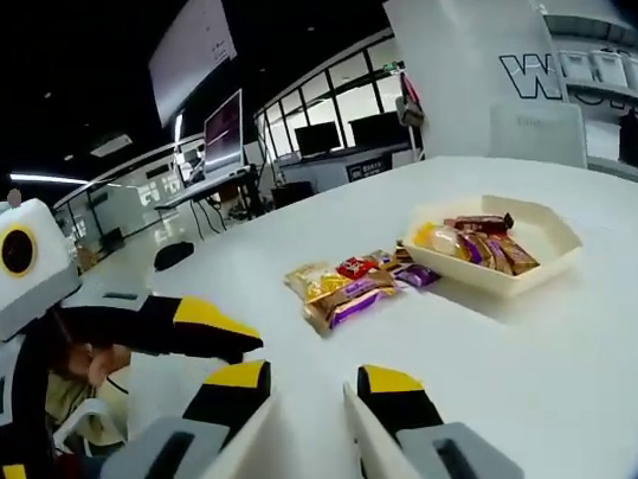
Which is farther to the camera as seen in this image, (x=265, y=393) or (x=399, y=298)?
(x=399, y=298)

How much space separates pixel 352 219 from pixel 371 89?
3.845 m

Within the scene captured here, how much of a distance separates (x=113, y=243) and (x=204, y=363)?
6200mm

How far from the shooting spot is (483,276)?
0.524 ft

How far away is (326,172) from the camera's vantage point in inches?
92.95

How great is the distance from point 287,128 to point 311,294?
5.628m

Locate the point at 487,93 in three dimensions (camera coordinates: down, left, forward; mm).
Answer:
(-1440, -1637, 1703)

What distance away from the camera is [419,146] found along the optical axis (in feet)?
8.072

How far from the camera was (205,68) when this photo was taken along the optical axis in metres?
0.532

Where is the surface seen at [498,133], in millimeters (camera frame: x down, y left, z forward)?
(-454, -756, 778)

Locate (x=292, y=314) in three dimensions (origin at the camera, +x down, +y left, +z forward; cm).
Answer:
(7.0, 2.4, 22.5)

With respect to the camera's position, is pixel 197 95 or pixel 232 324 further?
pixel 197 95

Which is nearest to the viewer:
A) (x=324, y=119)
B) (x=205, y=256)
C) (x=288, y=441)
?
(x=288, y=441)

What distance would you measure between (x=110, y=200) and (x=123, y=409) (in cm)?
616.8

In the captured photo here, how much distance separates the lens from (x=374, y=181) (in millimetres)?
720

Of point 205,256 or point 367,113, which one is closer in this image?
point 205,256

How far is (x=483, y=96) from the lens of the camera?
1747 mm

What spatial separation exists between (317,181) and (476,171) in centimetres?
198.8

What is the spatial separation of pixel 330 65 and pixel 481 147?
3.042 m

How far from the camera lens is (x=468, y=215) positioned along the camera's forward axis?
30.7 centimetres

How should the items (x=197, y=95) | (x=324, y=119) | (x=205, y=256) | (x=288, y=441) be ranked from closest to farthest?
(x=288, y=441)
(x=205, y=256)
(x=197, y=95)
(x=324, y=119)

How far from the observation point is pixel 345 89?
12.308ft

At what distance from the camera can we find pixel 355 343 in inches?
6.81
